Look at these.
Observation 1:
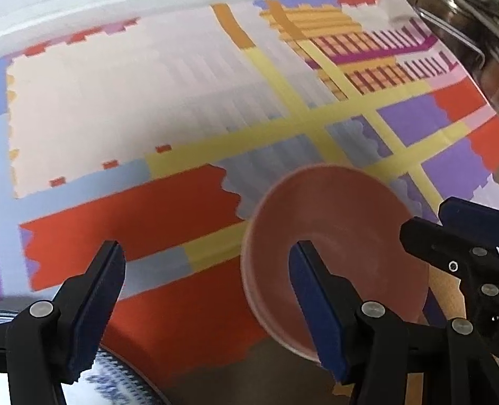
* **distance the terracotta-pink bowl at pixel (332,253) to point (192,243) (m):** 0.105
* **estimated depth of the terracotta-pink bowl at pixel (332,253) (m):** 0.227
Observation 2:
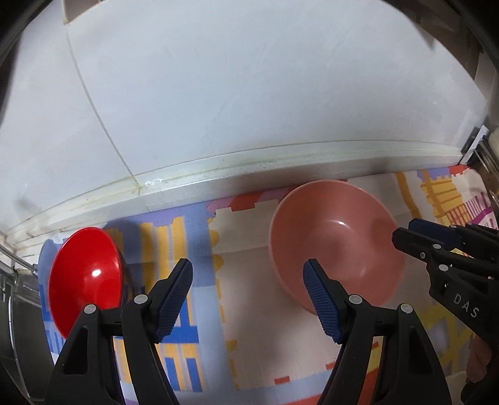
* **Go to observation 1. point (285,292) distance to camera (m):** 0.194
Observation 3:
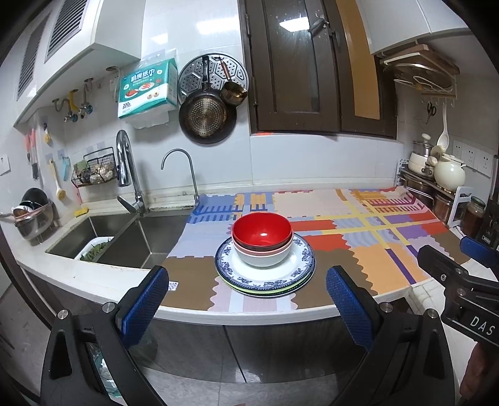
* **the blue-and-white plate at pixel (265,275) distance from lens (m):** 0.368
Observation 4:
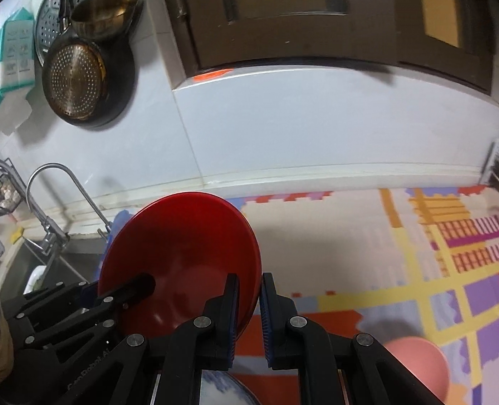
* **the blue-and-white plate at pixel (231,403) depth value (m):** 0.169
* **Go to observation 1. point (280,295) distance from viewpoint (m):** 0.189
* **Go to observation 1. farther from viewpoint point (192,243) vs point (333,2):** point (333,2)
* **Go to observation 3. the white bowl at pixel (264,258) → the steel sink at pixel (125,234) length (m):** 0.597
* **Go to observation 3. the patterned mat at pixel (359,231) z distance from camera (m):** 0.501
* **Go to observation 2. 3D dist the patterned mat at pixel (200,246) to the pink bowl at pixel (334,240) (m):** 0.141
